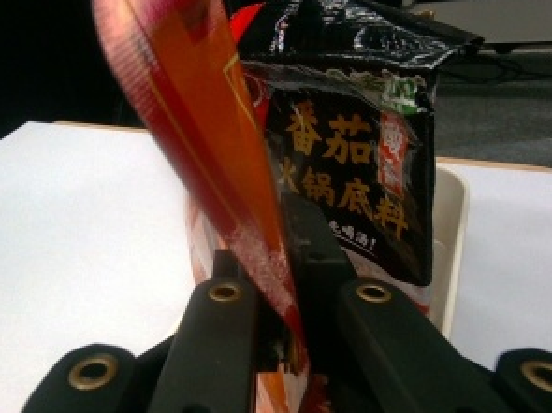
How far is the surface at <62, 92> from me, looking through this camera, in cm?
144.4 cm
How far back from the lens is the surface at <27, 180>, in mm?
540 mm
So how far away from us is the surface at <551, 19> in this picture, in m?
1.351 m
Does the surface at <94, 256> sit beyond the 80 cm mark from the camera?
nope
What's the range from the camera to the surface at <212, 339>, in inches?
2.4 in
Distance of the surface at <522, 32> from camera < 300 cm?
yep
